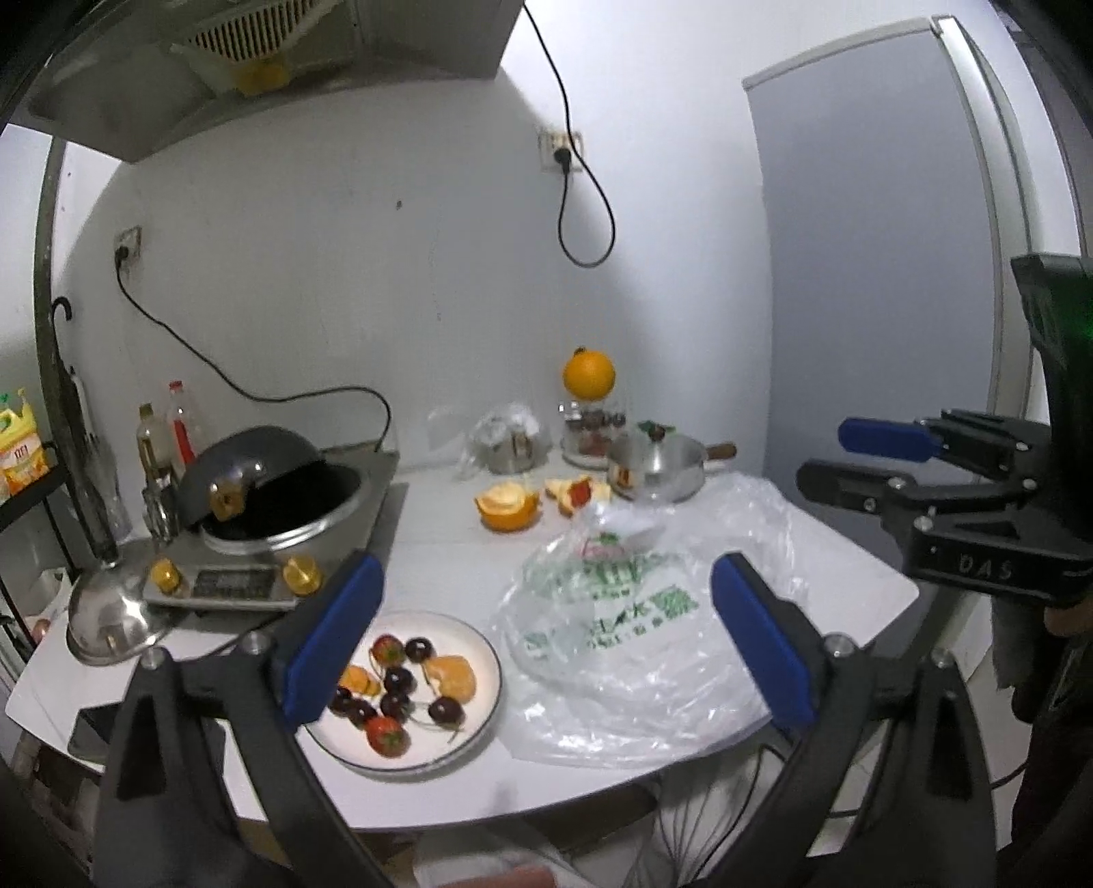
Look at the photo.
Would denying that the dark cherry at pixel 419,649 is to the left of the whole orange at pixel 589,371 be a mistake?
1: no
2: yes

2

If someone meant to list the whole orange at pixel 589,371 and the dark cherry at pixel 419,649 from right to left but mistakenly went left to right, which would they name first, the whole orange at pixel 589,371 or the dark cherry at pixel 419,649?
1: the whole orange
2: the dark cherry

2

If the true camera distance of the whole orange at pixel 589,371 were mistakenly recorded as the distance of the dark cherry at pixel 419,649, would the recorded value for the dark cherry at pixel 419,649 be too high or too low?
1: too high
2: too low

1

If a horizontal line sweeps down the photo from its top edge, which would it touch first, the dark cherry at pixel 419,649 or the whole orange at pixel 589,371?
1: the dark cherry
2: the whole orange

2

